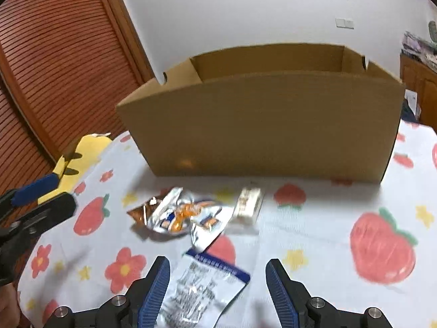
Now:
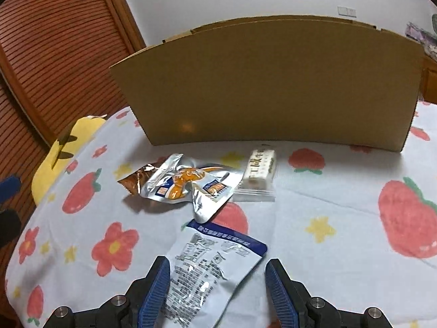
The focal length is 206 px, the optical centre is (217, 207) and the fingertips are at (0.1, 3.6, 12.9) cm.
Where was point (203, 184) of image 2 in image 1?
[200, 219]
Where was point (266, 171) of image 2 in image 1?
[252, 210]
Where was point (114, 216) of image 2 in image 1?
[123, 241]
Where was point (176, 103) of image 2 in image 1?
[176, 143]
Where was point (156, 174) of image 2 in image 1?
[160, 207]
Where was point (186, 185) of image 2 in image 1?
[185, 220]
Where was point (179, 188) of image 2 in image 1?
[179, 222]
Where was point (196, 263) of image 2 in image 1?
[195, 288]
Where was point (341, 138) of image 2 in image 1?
[324, 171]
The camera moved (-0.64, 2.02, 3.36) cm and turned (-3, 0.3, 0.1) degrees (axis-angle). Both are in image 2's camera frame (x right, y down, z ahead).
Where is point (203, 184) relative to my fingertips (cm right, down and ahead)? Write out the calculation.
Same point in image 1: (200, 219)
Lens distortion: small
Corrected for the turn = (200, 219) rotated by (3, -0.3, -0.1) degrees = (199, 208)
Parallax in y = 208 - 184 = 24 px
Pixels from centre = 208 - 207 = 1 px
Depth = (focal length * move down - pixels from centre * move ahead) / parallax = (206 * 2.02 - 1 * 3.36) / 24 = (416.12 - 3.36) / 24 = 412.76 / 24 = 17.2 cm
Right of the camera = (x - centre x) * depth / focal length = (203 - 217) * 17.2 / 206 = -1.2 cm
Down from the camera = (y - centre y) * depth / focal length = (184 - 207) * 17.2 / 206 = -1.9 cm
Offset = (right, down, depth) - fingertips = (-1.2, -1.9, 17.2) - (0.1, 3.6, 12.9) = (-1.3, -5.5, 4.3) cm
Between the fingers? no
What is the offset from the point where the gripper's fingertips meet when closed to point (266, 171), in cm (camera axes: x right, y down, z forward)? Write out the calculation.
Same point in image 1: (252, 210)
Lens distortion: small
Corrected for the turn = (252, 210) rotated by (3, -0.3, -0.1) degrees = (251, 199)
Parallax in y = 199 - 171 = 28 px
Pixels from centre = 199 - 207 = -8 px
Depth = (focal length * move down - pixels from centre * move ahead) / parallax = (206 * 2.02 - (-8) * 3.36) / 28 = (416.12 - (-26.88)) / 28 = 443 / 28 = 15.8 cm
Right of the camera ~ 3.9 cm
Down from the camera ~ -2.9 cm
Offset = (right, down, depth) - fingertips = (3.9, -2.9, 15.8) - (0.1, 3.6, 12.9) = (3.8, -6.5, 2.9) cm
Between the fingers? no
